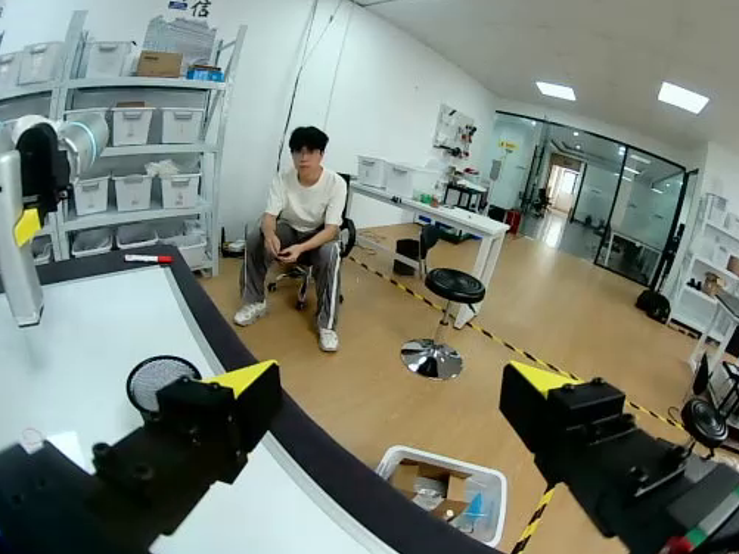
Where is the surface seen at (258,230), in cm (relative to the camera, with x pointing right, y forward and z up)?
(-65.9, 175.0, 26.7)

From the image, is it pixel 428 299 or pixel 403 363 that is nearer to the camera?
pixel 403 363

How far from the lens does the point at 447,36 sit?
286.1 cm

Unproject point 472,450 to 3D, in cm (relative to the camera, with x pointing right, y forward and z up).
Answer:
(44.8, 118.3, -78.6)

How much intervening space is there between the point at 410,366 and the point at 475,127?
4.741m

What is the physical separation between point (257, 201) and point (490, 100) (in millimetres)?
4808

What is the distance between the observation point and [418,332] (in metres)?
2.046

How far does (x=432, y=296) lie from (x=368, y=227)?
181.0 cm

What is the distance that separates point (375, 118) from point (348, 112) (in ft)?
1.341

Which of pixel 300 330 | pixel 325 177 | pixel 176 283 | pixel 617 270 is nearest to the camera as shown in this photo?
pixel 176 283

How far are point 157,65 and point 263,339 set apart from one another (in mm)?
1829

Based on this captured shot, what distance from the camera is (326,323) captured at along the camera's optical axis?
1.749m

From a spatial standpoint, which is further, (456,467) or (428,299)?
(428,299)

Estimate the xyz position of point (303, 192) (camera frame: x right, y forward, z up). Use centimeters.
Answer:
(-37.4, 166.4, 46.9)

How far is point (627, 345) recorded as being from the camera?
214.3 cm

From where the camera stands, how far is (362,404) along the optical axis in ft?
4.573

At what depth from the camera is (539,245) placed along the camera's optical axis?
5.126 meters

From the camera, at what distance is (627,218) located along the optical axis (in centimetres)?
421.1

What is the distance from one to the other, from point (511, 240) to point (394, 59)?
11.640ft

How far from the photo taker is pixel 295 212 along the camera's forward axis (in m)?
1.727

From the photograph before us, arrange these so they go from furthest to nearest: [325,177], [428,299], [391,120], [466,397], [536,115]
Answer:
[536,115] → [391,120] → [428,299] → [325,177] → [466,397]

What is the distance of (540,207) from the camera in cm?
507.7
